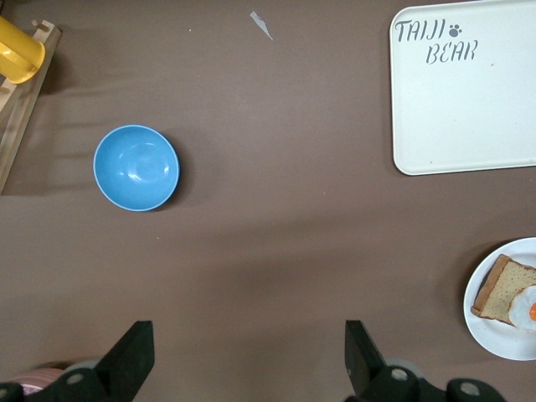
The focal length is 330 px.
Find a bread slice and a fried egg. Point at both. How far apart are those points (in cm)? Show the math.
Bread slice: pixel (508, 276), depth: about 53.5 cm
Fried egg: pixel (522, 311), depth: about 55.2 cm
Gap in the image plane: about 7.3 cm
Depth gap = 55.2 - 53.5 = 1.7 cm
Straight-line distance = sqrt(gap in the image plane^2 + depth gap^2) = sqrt(7.3^2 + 1.7^2) = 7.5 cm
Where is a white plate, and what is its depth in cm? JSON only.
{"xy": [508, 342], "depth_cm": 56.9}
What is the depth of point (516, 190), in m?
0.55
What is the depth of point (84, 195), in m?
0.56
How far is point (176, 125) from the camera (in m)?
0.55
